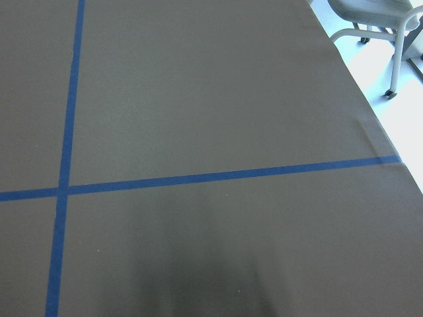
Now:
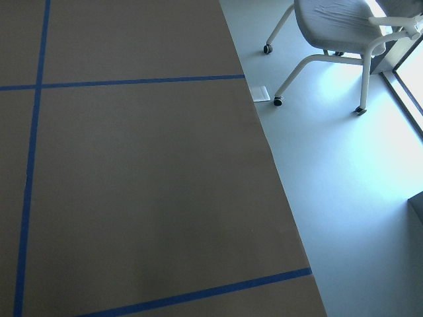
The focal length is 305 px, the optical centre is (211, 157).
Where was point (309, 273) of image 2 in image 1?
[399, 160]
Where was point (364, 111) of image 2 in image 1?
[394, 94]
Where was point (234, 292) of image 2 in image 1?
[316, 173]
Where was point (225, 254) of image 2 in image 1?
[300, 137]
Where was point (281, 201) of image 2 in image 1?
[357, 93]
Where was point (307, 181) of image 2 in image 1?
hidden
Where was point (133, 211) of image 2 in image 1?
[194, 91]
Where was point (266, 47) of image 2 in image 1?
hidden
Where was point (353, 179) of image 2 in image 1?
hidden
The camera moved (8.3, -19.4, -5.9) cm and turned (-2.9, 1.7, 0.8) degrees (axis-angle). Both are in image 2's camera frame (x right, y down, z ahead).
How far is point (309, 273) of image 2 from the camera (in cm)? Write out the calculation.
Match in image 1: (399, 160)
Lens distortion: small
With the camera's turn undone = (399, 160) rotated by (2.9, -1.7, -0.8) degrees = (387, 142)
Disparity in y = 142 - 273 = -131 px
Pixels from centre = 142 - 157 = -15 px
Depth = (focal length * move down - pixels from centre * move ahead) / disparity = (305 * (-19.4) - (-15) * (-5.9)) / (-131) = (-5917 - 88.5) / (-131) = -6005.5 / (-131) = 45.8 cm
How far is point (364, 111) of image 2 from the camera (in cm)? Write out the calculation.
Match in image 1: (394, 94)
Lens distortion: small
With the camera's turn undone = (394, 94) rotated by (2.9, -1.7, -0.8) degrees = (383, 76)
Disparity in y = 76 - 111 = -35 px
Pixels from centre = 76 - 157 = -81 px
Depth = (focal length * move down - pixels from centre * move ahead) / disparity = (305 * (-19.4) - (-81) * (-5.9)) / (-35) = (-5917 - 477.9) / (-35) = -6394.9 / (-35) = 182.7 cm
